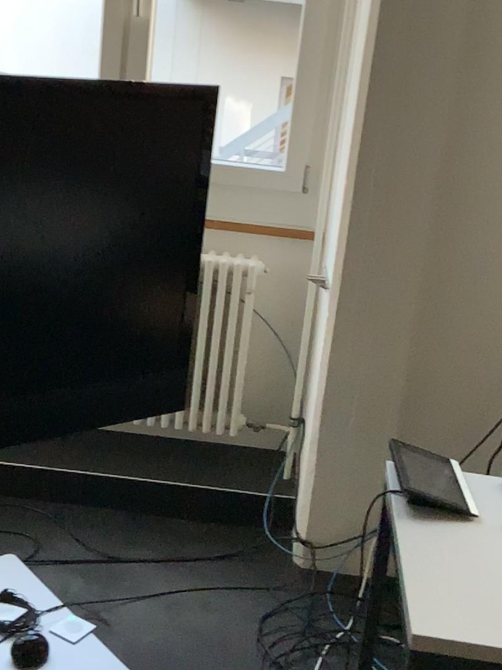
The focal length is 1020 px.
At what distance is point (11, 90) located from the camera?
207 cm

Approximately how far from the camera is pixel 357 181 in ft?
8.91

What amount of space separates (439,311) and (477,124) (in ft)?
1.72

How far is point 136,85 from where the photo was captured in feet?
7.65

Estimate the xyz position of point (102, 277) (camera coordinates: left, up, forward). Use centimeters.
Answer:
(35, 13, 237)

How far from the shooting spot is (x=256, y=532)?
10.6 feet

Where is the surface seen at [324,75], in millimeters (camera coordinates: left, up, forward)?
(-225, 799, 3116)

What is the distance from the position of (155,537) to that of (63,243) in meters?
1.20

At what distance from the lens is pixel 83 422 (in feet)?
8.02

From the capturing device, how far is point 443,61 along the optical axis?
261 cm

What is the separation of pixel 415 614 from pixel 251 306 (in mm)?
1823

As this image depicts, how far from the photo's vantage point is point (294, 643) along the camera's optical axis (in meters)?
2.72

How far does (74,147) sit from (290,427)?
1563 millimetres

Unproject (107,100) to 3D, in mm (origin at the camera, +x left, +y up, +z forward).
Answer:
(321, 526, 2251)

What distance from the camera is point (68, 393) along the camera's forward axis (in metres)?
2.40

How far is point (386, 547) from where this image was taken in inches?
86.6
